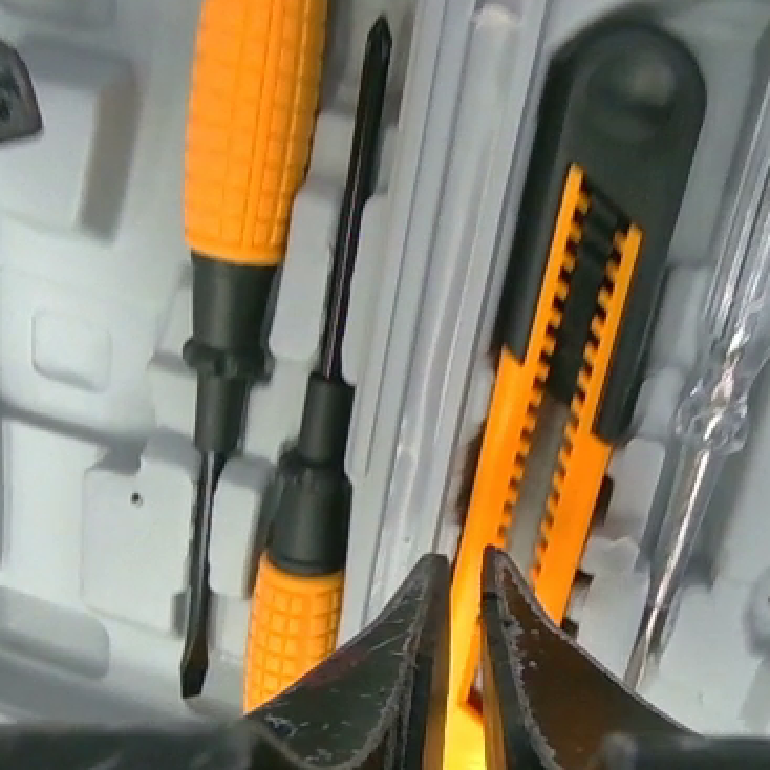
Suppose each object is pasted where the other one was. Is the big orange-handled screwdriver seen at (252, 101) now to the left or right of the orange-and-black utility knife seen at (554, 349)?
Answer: right
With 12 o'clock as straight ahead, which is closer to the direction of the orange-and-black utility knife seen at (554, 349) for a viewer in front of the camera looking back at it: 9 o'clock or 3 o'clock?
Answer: 9 o'clock
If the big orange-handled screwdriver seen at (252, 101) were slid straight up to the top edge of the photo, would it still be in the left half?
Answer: yes
